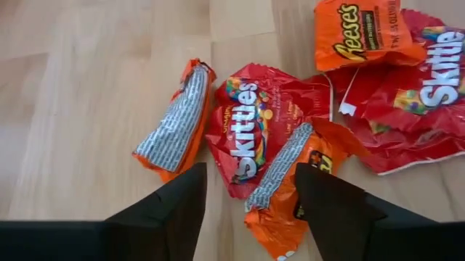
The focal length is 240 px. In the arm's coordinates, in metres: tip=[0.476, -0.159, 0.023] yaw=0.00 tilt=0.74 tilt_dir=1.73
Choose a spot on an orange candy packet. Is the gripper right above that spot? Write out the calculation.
Orange candy packet: pixel (364, 36)
Spot straight below the gripper: (257, 179)
Error right in the image ≈ 0.063 m
Error up in the image ≈ 0.076 m
Image right, in the arm's axes = (cos(yaw), sin(yaw)) = (cos(0.00), sin(0.00)) = (1.000, 0.000)
Image up, in the arm's axes = (-sin(yaw), cos(yaw)) = (0.000, 1.000)
Move = error right × image right + error up × image up = 0.063 × (1.000, 0.000) + 0.076 × (0.000, 1.000) = (0.063, 0.076) m
New position = tip + move = (0.476, -0.159) + (0.063, 0.076) = (0.539, -0.083) m
Distance to move = √(0.063² + 0.076²) = 0.099 m
Lined up (within 0.02 m)? 0.099 ≥ 0.02, so no
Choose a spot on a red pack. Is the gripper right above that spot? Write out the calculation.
Red pack: pixel (267, 101)
Spot straight below the gripper: (257, 179)
Error right in the image ≈ 0.007 m
Error up in the image ≈ 0.042 m
Image right, in the arm's axes = (cos(yaw), sin(yaw)) = (cos(0.00), sin(0.00)) = (1.000, 0.000)
Image up, in the arm's axes = (-sin(yaw), cos(yaw)) = (0.000, 1.000)
Move = error right × image right + error up × image up = 0.007 × (1.000, 0.000) + 0.042 × (0.000, 1.000) = (0.007, 0.042) m
New position = tip + move = (0.476, -0.159) + (0.007, 0.042) = (0.483, -0.117) m
Distance to move = √(0.007² + 0.042²) = 0.043 m
Lined up (within 0.02 m)? 0.043 ≥ 0.02, so no
